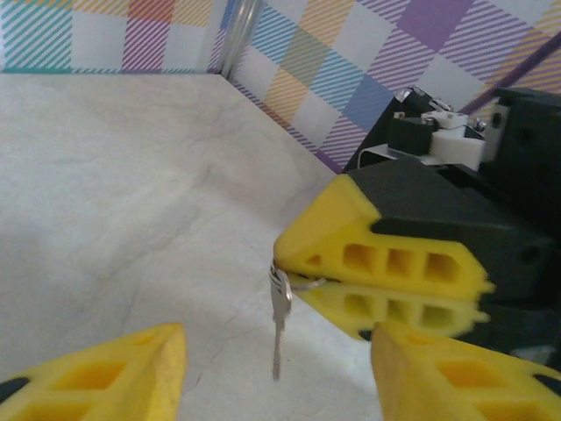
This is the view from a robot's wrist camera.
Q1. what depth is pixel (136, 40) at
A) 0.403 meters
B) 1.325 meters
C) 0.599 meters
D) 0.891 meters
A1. C

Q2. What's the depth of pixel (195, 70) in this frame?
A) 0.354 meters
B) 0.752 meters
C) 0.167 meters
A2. B

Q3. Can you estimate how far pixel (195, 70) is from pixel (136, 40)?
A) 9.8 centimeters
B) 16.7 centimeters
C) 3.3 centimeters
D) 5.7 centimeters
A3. B

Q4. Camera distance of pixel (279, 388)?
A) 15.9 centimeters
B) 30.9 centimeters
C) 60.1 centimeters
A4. B

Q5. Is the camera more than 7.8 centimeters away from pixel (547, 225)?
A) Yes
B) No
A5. A

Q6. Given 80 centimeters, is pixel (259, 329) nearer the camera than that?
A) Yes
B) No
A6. A

